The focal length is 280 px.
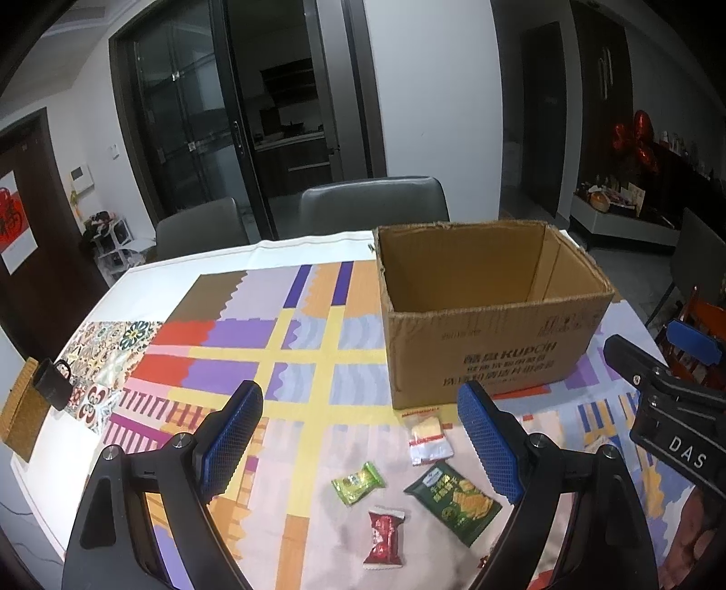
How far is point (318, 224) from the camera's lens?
68.0cm

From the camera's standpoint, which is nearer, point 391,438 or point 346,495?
point 346,495

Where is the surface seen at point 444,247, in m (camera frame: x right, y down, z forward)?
(0.103, -0.074, 0.321)

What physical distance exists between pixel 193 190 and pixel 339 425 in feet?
5.898

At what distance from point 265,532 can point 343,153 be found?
1614mm

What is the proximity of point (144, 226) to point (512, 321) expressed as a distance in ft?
7.194

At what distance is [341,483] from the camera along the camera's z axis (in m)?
0.238

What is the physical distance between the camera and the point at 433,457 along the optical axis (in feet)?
0.824

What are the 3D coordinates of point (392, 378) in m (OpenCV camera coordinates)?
(0.031, 0.066, 0.259)

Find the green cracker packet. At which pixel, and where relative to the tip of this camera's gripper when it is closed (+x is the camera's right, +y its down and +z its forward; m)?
[454,502], offset (0.089, 0.147, 0.075)

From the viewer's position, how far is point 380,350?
377 millimetres

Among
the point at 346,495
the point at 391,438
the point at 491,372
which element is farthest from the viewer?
the point at 391,438

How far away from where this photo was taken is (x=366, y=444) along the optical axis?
0.911 ft

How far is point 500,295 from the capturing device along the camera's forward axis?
14.65 inches

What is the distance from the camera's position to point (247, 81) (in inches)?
93.72

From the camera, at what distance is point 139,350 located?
0.439 metres

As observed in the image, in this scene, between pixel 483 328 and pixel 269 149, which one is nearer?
pixel 483 328

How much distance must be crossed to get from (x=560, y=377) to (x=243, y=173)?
165.2 centimetres
